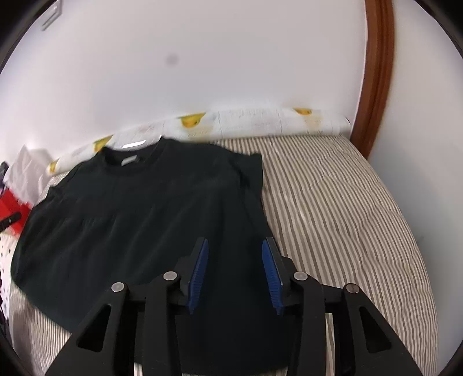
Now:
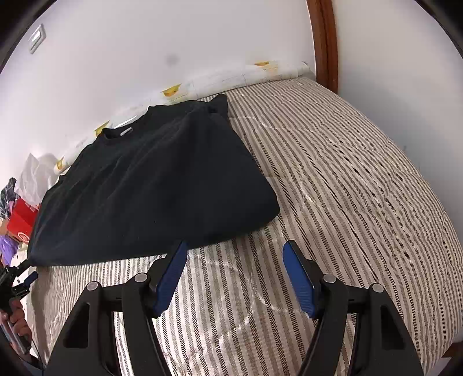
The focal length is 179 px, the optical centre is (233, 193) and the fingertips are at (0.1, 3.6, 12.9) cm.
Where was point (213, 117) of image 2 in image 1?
[244, 197]
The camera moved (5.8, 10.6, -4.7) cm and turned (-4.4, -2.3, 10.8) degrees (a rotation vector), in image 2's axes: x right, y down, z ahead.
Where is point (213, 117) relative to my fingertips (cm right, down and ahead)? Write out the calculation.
In image 1: (244, 197)
Lens distortion: too large to triangulate
Depth by eye: about 25.3 cm
Right of the camera: about -3.1 cm
Down from the camera: about -11.5 cm
From the fingertips = (right, down, depth) - fingertips = (-3.1, -11.5, 25.3) - (0.1, 3.6, 12.9) = (-3.2, -15.1, 12.4) cm
Between the fingers? no
